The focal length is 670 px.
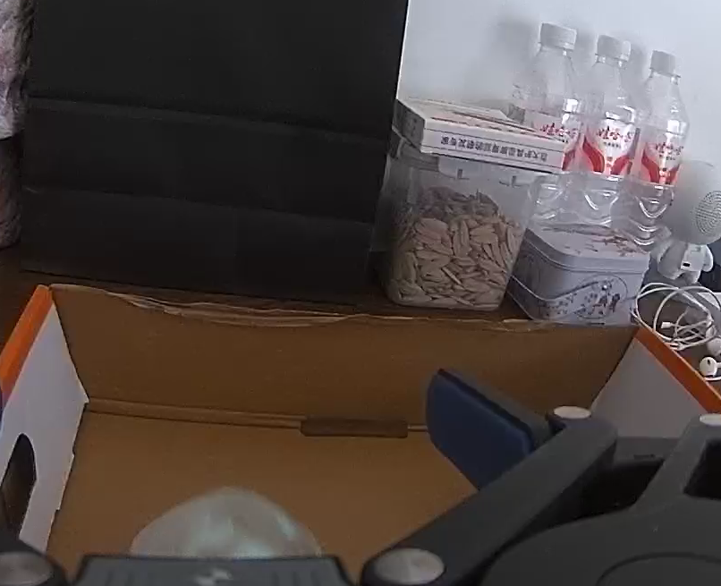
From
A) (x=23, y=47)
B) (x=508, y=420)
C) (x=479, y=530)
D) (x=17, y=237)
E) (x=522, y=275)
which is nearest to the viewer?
(x=479, y=530)

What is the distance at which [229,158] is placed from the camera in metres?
0.44

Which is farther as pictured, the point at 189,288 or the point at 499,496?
the point at 189,288

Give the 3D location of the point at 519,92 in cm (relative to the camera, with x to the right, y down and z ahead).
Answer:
(14.4, -16.9, 55.7)

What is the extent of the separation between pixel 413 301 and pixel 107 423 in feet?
0.86

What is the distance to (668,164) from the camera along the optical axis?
1.895 feet

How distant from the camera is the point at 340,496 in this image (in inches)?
12.02

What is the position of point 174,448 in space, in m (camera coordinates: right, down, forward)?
(-0.087, 0.077, 0.308)

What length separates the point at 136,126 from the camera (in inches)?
16.53

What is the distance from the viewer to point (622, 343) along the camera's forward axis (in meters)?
0.37

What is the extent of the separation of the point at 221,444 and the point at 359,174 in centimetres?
21.8

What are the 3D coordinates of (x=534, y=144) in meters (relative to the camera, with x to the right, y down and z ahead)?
(0.113, -0.090, 0.408)

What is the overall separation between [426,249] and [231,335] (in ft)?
0.69

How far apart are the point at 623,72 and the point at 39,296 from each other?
1.717 ft

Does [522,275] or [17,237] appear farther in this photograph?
[522,275]

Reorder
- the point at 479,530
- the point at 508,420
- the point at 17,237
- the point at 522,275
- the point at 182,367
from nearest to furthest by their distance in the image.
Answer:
the point at 479,530, the point at 508,420, the point at 182,367, the point at 17,237, the point at 522,275

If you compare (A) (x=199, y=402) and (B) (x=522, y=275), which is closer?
(A) (x=199, y=402)

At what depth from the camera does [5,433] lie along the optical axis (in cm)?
20.8

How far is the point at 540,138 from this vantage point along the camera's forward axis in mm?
409

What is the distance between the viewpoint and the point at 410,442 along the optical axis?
35.2cm

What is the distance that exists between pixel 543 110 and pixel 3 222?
0.45 meters

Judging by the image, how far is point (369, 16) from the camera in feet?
1.35

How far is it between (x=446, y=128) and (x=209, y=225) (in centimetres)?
17.7
